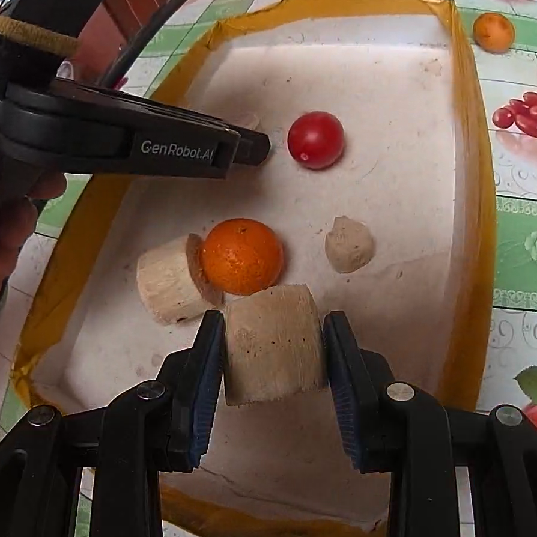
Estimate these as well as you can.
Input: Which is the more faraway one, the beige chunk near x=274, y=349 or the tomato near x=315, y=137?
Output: The tomato, by depth.
